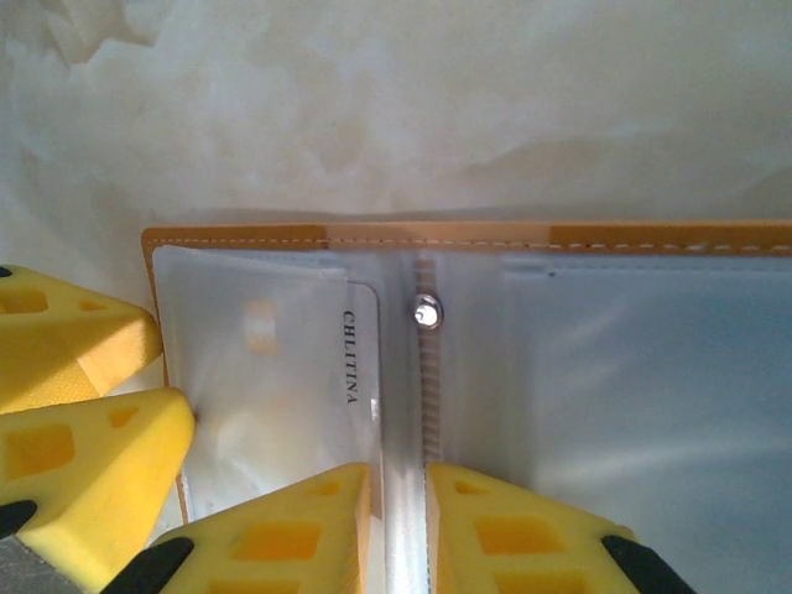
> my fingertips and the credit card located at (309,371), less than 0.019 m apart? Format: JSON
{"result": false}
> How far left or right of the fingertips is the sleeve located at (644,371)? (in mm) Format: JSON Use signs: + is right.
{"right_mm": 38}
